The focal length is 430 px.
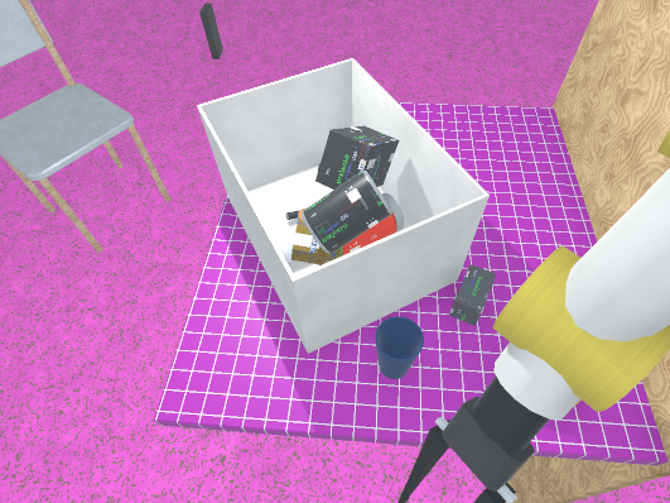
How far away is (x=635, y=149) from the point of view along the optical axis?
2.341 ft

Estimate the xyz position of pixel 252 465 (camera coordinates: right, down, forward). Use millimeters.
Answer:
(-265, 692, 1368)

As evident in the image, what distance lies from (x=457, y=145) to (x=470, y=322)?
457 millimetres

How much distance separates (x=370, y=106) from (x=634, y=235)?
62.7cm

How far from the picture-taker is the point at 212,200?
6.809 feet

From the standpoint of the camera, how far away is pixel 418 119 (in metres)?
1.048

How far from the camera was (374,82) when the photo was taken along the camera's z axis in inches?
30.00

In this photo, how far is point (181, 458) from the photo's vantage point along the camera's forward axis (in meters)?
1.390

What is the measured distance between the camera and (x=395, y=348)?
68.1 cm

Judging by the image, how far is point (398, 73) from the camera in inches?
104.91

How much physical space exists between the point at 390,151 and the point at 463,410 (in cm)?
44.6

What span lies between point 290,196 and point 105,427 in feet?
3.733

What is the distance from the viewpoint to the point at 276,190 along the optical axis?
0.916 meters

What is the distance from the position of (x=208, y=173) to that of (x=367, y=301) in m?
1.739

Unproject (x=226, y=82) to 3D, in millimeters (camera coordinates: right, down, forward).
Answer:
(-661, -1026, 2658)

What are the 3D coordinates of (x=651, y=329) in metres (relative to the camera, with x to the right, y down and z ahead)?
(0.207, 0.051, 0.273)

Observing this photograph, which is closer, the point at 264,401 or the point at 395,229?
the point at 264,401

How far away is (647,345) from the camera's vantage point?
280 millimetres

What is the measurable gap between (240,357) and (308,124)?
18.52 inches
